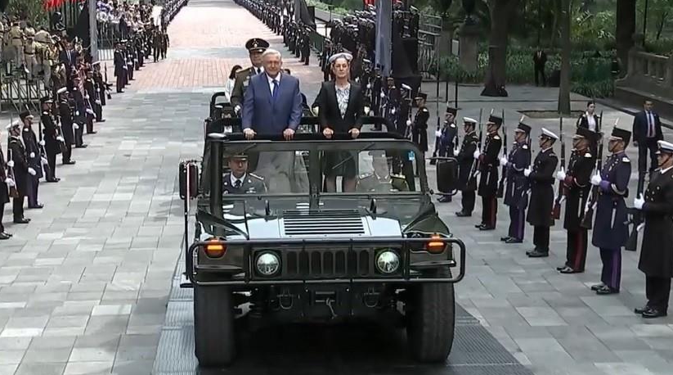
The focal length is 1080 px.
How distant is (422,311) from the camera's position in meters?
8.36

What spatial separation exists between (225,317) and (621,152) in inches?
217

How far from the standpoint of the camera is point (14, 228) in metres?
15.5

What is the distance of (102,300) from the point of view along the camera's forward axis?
11439mm

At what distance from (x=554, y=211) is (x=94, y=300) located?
18.8 ft

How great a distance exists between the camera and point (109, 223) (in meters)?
15.9

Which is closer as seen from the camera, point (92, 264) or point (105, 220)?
point (92, 264)

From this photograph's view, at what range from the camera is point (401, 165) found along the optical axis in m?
9.10

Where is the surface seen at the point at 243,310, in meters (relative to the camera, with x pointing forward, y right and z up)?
(10.21, -0.89, -1.17)

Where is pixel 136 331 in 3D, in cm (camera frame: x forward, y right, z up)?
(1026, -191, -137)

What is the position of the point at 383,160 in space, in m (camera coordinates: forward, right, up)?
(9.12, 0.40, 0.23)

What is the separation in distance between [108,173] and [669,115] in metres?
15.0

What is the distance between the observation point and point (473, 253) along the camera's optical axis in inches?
548

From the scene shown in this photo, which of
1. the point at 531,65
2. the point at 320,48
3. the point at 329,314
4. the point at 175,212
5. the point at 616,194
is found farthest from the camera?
the point at 320,48

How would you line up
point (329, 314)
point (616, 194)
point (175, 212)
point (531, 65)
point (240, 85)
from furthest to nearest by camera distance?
point (531, 65) > point (175, 212) > point (240, 85) > point (616, 194) > point (329, 314)

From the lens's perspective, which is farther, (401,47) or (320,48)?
(320,48)

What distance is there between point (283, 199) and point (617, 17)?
92.8 ft

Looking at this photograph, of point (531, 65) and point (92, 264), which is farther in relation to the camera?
point (531, 65)

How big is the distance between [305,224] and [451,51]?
111 ft

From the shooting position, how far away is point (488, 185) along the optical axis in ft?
50.5

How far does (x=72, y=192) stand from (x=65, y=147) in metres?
3.08

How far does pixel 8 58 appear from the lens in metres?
28.7

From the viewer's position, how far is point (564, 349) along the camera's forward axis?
9645mm
